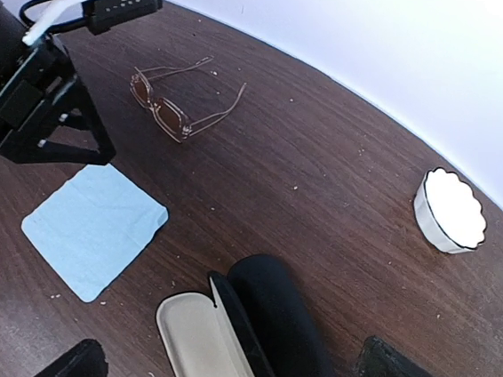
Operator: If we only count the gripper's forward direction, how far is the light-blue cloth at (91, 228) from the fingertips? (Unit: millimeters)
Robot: 211 millimeters
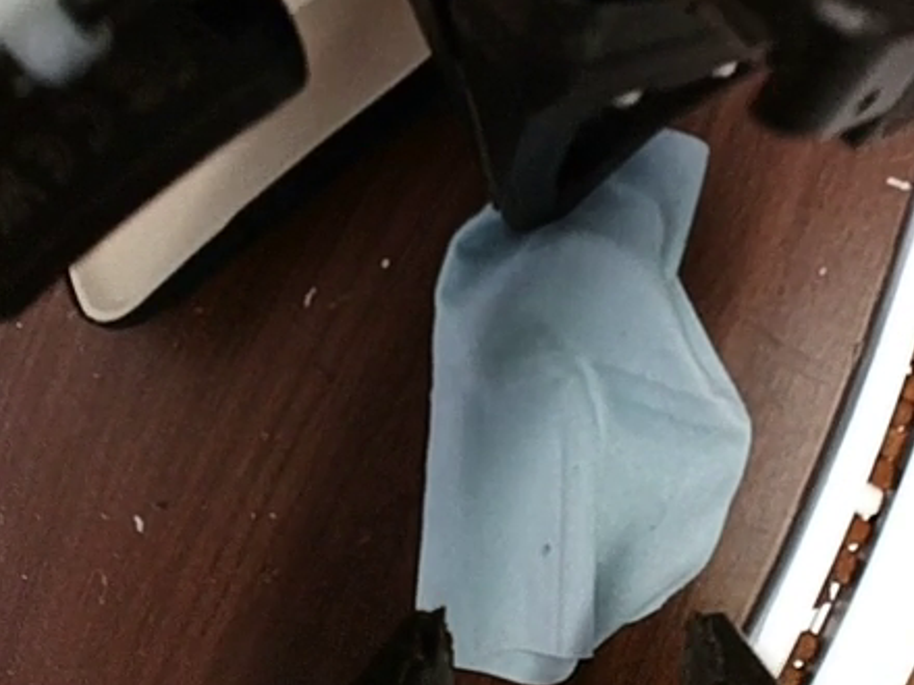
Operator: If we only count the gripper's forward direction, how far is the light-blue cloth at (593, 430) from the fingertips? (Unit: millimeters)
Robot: 62 millimeters
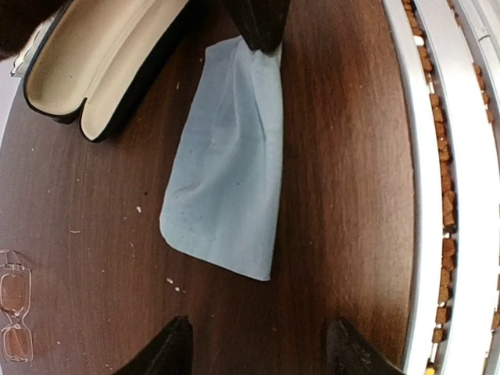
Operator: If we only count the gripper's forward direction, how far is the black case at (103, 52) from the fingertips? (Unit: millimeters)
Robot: 143 millimeters
